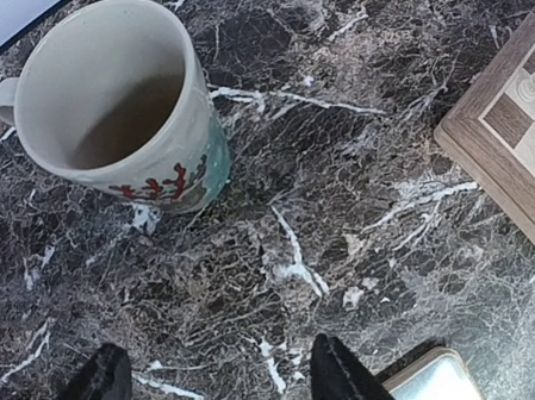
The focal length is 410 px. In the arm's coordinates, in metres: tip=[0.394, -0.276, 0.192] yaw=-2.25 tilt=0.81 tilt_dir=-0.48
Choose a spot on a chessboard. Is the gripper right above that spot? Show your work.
Chessboard: at (524, 130)
Spot straight below the gripper: (274, 320)
Offset right in the image ≈ 0.188 m
Offset up in the image ≈ 0.106 m
Image right, in the arm's axes = (cos(yaw), sin(yaw)) = (cos(-2.25), sin(-2.25)) = (-0.628, -0.778)
Image up, in the arm's axes = (-sin(yaw), cos(yaw)) = (0.778, -0.628)
Move = offset right · image right + offset up · image up = 0.188 · (-0.628, -0.778) + 0.106 · (0.778, -0.628) = (-0.036, -0.213) m
New position = tip + move = (0.394, -0.276) + (-0.036, -0.213) = (0.358, -0.489) m
Length of the move = √((-0.036)² + (-0.213)²) = 0.216 m
Lined up (within 0.02 m)? 0.216 ≥ 0.02, so no
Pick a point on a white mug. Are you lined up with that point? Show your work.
White mug: at (109, 106)
Spot straight below the gripper: (274, 320)
Offset right in the image ≈ -0.091 m
Offset up in the image ≈ 0.131 m
Image right, in the arm's axes = (cos(yaw), sin(yaw)) = (cos(-2.25), sin(-2.25)) = (-0.628, -0.778)
Image up, in the arm's axes = (-sin(yaw), cos(yaw)) = (0.778, -0.628)
Move = offset right · image right + offset up · image up = -0.091 · (-0.628, -0.778) + 0.131 · (0.778, -0.628) = (0.159, -0.011) m
New position = tip + move = (0.394, -0.276) + (0.159, -0.011) = (0.553, -0.287) m
Length of the move = √(0.159² + (-0.011)²) = 0.159 m
Lined up (within 0.02 m)? 0.159 ≥ 0.02, so no
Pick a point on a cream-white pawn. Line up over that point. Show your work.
Cream-white pawn: at (529, 86)
Spot straight below the gripper: (274, 320)
Offset right in the image ≈ 0.203 m
Offset up in the image ≈ 0.138 m
Image right, in the arm's axes = (cos(yaw), sin(yaw)) = (cos(-2.25), sin(-2.25)) = (-0.628, -0.778)
Image up, in the arm's axes = (-sin(yaw), cos(yaw)) = (0.778, -0.628)
Move = offset right · image right + offset up · image up = 0.203 · (-0.628, -0.778) + 0.138 · (0.778, -0.628) = (-0.020, -0.245) m
New position = tip + move = (0.394, -0.276) + (-0.020, -0.245) = (0.374, -0.521) m
Length of the move = √((-0.020)² + (-0.245)²) = 0.246 m
Lined up before the move (within 0.02 m)? 0.246 ≥ 0.02, so no
